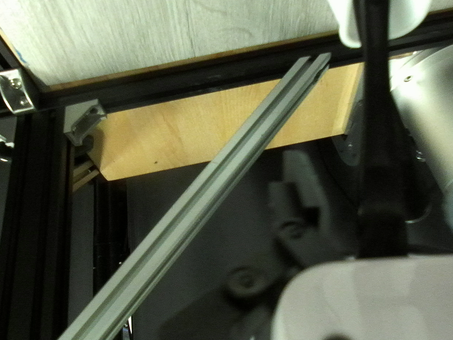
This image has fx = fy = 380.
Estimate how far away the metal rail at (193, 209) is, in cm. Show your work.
Physical span ≈ 2.6 cm
Edges: (179, 197), (207, 221)
Span in pixels = √((207 − 179)² + (221 − 197)²) = 37 px
Distance = focal length × physical span ÷ span in pixels = 380 × 2.6 ÷ 37 = 26.7 cm
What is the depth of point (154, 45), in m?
0.30
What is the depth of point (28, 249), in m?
0.25
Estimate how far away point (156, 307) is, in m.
0.68
